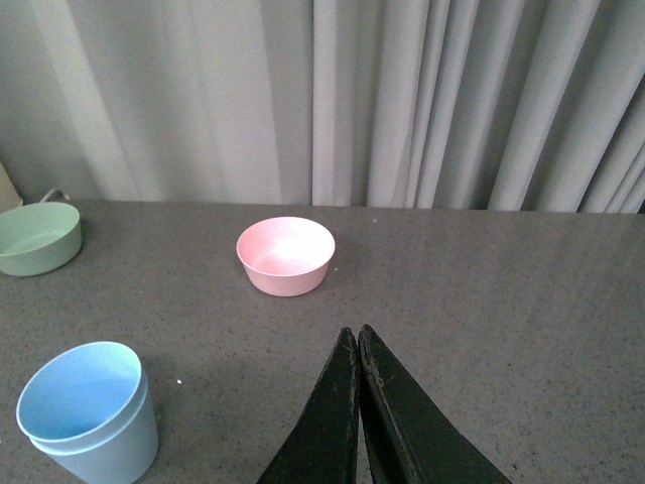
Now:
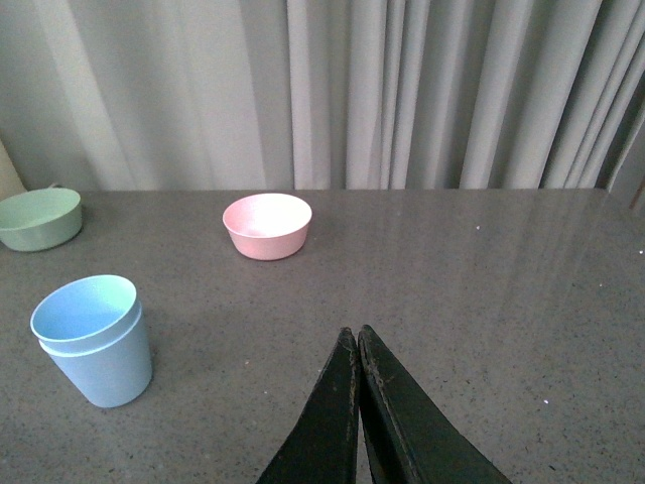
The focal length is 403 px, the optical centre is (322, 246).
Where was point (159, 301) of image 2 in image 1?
[166, 346]
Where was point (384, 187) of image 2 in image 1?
[410, 205]
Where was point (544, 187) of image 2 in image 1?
[584, 210]
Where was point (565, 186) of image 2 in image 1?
[607, 210]
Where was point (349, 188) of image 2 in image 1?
[371, 205]
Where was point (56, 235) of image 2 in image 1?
[54, 258]
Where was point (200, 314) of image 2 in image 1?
[211, 364]
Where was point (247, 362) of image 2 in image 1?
[265, 431]
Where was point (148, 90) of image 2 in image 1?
[155, 93]
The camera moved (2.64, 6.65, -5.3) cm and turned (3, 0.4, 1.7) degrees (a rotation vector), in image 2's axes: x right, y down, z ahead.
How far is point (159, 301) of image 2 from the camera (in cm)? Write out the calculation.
Match in image 1: (166, 346)
Lens distortion: small
With the camera's turn undone = (166, 346) rotated by (-3, -0.4, -1.7) degrees = (164, 374)
Parallax in y = 374 - 301 = 73 px
Pixels from centre = 374 - 246 = 128 px
Depth = (focal length * move down - pixels from centre * move ahead) / parallax = (403 * 6.65 - 128 * (-5.3)) / 73 = (2679.95 - (-678.4)) / 73 = 3358.35 / 73 = 46.0 cm
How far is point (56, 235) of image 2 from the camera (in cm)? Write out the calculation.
Match in image 1: (54, 258)
Lens distortion: small
With the camera's turn undone = (54, 258) rotated by (-3, -0.4, -1.7) degrees = (50, 287)
Parallax in y = 287 - 235 = 52 px
Pixels from centre = 287 - 246 = 41 px
Depth = (focal length * move down - pixels from centre * move ahead) / parallax = (403 * 6.65 - 41 * (-5.3)) / 52 = (2679.95 - (-217.3)) / 52 = 2897.25 / 52 = 55.7 cm
